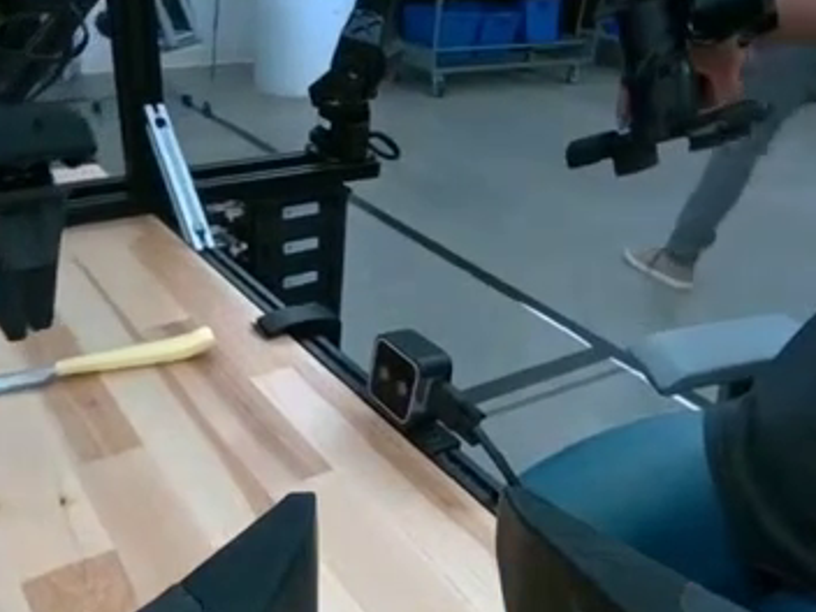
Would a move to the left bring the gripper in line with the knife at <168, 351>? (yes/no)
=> yes
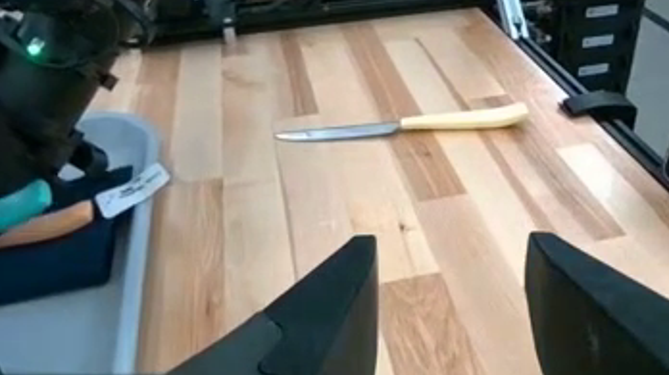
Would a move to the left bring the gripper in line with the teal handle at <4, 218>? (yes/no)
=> yes
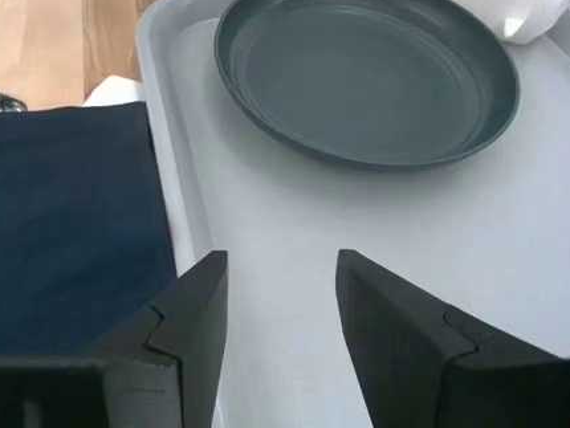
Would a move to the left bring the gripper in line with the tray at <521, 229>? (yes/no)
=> no
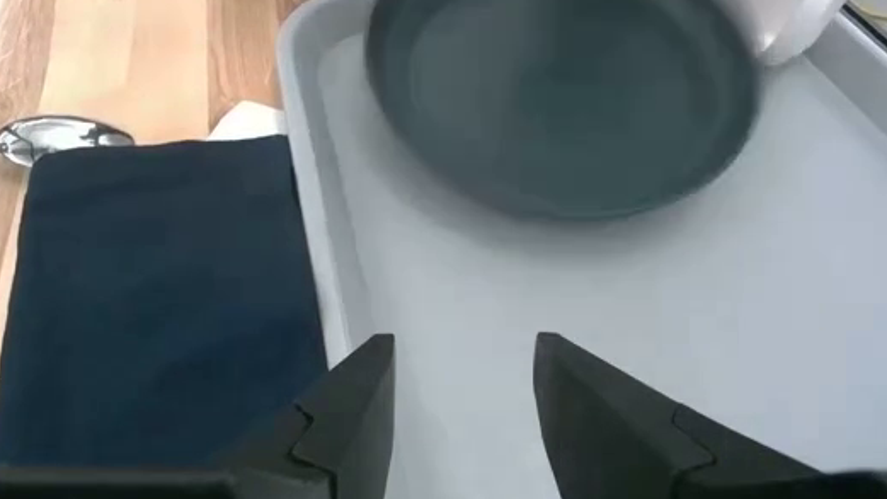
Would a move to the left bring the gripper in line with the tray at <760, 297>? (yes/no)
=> no
